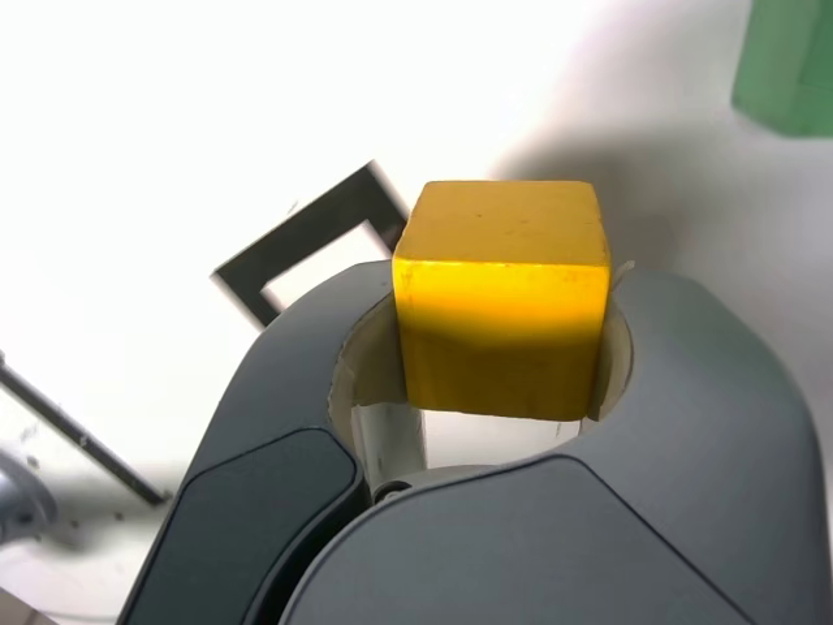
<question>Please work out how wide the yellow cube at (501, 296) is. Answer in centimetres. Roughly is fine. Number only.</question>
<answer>4</answer>
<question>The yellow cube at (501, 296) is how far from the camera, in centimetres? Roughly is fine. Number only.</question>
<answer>9</answer>
